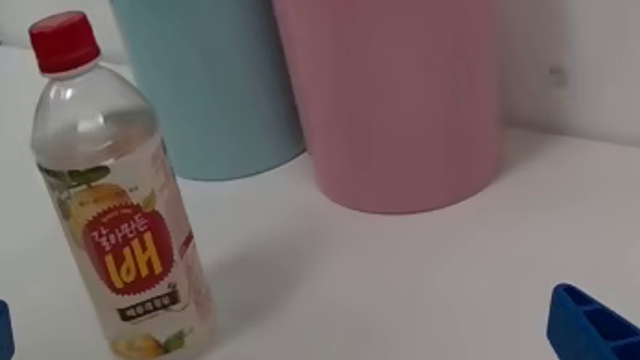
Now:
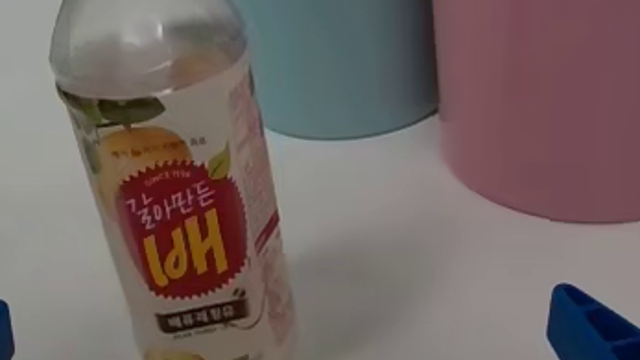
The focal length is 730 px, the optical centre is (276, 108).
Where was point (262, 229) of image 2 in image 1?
[182, 242]
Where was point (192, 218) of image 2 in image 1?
[135, 239]
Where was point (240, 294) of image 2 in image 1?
[173, 287]
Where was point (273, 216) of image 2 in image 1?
[189, 234]
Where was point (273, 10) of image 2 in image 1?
[174, 88]
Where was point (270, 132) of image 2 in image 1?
[180, 178]
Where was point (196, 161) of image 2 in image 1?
[134, 202]
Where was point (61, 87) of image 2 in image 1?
[41, 165]
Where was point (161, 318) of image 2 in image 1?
[121, 311]
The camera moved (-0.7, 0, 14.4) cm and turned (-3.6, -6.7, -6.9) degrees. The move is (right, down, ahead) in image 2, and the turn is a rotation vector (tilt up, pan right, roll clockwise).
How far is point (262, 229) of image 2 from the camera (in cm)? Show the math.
In image 1: (182, 242)
Lens distortion: small
With the camera's turn undone = (182, 242) rotated by (3.6, 6.7, 6.9) degrees = (256, 187)
Shift in y = 187 − 229 = -42 px
Pixels from centre = 187 − 108 = 79 px
Depth = (focal length × move down − pixels from centre × move ahead) ÷ shift = (730 × 0 − 79 × 14.4) ÷ (-42) = (0 − 1137.6) ÷ (-42) = -1137.6 ÷ (-42) = 27.1 cm
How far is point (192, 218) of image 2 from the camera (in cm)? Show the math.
In image 1: (135, 239)
Lens distortion: small
With the camera's turn undone = (135, 239) rotated by (3.6, 6.7, 6.9) degrees = (211, 178)
Shift in y = 178 − 218 = -40 px
Pixels from centre = 178 − 108 = 70 px
Depth = (focal length × move down − pixels from centre × move ahead) ÷ shift = (730 × 0 − 70 × 14.4) ÷ (-40) = (0 − 1008) ÷ (-40) = -1008 ÷ (-40) = 25.2 cm
